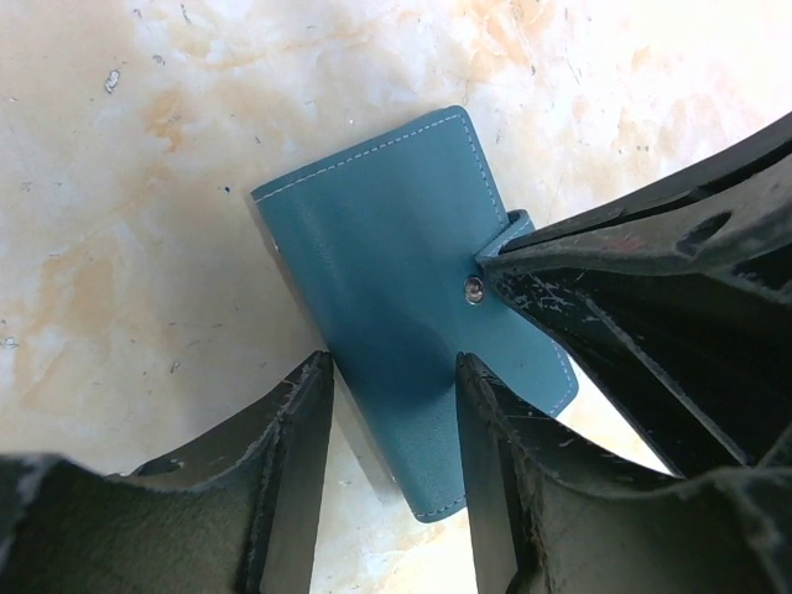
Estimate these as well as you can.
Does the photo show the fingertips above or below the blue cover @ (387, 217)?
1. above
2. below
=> 2
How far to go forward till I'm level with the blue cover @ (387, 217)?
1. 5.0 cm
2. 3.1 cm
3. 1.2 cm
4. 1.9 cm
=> 2
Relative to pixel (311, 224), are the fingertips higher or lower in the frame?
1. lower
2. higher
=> 1
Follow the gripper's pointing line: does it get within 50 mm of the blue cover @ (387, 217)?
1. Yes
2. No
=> 1
